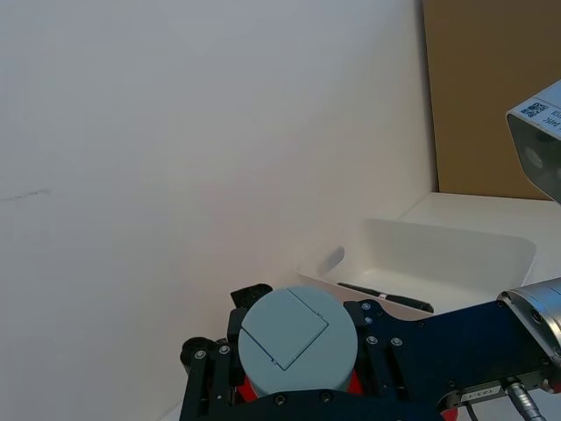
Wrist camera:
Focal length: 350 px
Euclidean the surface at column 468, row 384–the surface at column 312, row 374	9.0 centimeters
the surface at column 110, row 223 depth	41.7 centimeters
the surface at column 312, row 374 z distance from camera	14.6 centimeters
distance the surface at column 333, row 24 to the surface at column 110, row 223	50.7 centimeters
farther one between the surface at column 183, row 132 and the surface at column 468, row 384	the surface at column 183, row 132
